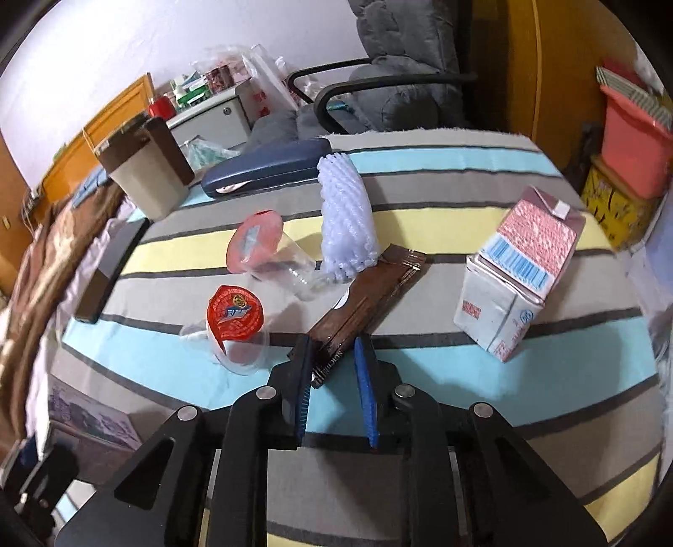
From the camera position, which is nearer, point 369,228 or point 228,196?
point 369,228

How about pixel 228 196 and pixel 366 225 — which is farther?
pixel 228 196

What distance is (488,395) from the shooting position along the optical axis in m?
0.096

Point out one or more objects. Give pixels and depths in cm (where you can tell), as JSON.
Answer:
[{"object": "white foam net", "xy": [345, 219]}, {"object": "pink milk carton", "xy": [517, 286], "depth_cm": 7.4}, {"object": "brown snack wrapper", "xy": [370, 290], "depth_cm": 13.7}]

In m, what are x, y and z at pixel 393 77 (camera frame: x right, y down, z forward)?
(0.089, -0.280, 0.270)

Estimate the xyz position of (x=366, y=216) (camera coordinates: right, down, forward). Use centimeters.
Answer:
(2.2, -3.7, 14.9)

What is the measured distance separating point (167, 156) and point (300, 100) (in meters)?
0.782

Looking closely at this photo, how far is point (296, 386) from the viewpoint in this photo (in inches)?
3.20

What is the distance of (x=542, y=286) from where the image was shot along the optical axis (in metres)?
0.071

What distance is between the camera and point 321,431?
106 mm

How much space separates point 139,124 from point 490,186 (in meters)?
0.367

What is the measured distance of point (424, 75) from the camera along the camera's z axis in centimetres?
27.2

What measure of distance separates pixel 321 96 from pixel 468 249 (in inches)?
10.40

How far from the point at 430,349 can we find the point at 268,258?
110 millimetres

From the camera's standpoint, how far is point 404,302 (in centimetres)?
13.8

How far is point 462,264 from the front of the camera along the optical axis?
14.2cm

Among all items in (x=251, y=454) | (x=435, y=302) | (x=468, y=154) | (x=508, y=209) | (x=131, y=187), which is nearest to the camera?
(x=251, y=454)

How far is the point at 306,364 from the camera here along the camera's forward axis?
0.315ft
